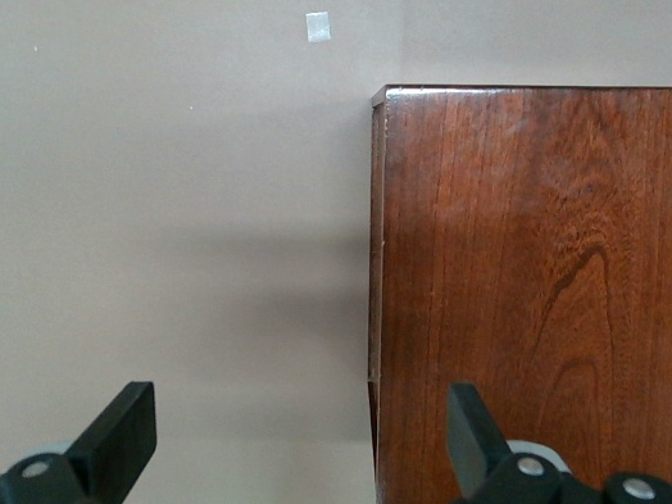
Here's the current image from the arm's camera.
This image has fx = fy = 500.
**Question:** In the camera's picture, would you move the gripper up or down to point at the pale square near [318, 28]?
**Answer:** Up from the camera's view.

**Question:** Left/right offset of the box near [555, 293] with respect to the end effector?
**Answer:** 17.5 cm to the right, approximately.

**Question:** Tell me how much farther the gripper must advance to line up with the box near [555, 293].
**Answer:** Looks like 20.2 cm.

